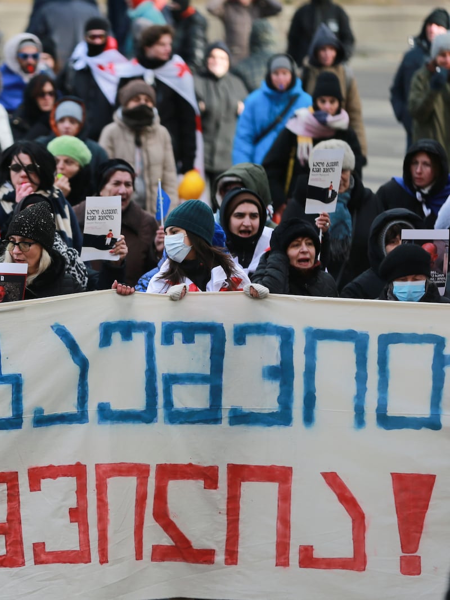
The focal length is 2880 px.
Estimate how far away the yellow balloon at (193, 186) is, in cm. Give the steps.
Edge pixels: (191, 169), (191, 199)
Actual size ≈ 21.9 cm
Apparent size = 199 − 169 = 30 px
Distance from the camera = focal length × actual size ÷ apparent size = 2880 × 21.9 ÷ 30 = 2102.4 cm
